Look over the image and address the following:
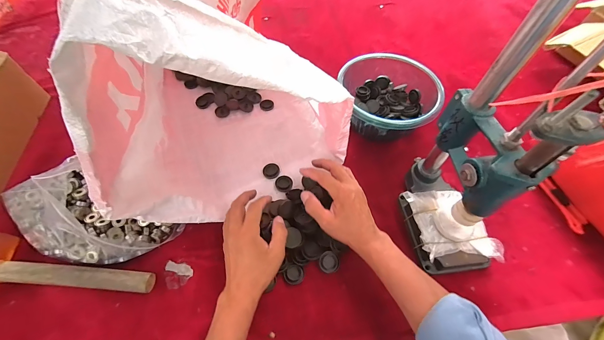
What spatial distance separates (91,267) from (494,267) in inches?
25.13

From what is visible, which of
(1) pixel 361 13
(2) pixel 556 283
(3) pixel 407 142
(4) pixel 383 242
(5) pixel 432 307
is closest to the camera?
(5) pixel 432 307

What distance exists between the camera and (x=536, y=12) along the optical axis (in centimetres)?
25.5

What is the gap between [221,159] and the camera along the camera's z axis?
0.542 meters

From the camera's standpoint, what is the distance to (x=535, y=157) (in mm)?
275

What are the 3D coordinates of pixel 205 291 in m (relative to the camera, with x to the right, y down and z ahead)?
(-0.150, 0.190, 0.414)

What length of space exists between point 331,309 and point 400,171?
29.5 cm

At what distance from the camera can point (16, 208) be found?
0.432 m

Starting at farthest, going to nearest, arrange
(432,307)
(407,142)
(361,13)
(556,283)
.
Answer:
(361,13), (407,142), (556,283), (432,307)

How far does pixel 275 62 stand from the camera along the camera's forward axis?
324 millimetres

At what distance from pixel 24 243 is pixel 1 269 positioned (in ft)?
0.160

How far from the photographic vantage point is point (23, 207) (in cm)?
42.2

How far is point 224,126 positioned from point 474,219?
50.2 cm

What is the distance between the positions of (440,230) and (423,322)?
153mm

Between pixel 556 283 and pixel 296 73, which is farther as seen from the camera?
pixel 556 283

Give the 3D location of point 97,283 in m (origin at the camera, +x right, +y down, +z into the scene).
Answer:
(-0.307, 0.170, 0.399)

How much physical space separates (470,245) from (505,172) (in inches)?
7.23

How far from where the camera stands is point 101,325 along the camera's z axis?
38.8 cm

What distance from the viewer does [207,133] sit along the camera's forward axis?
1.922 ft

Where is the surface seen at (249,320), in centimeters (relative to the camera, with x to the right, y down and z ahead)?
(-6.6, 19.0, 33.7)

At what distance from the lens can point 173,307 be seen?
15.71 inches

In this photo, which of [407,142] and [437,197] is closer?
[437,197]
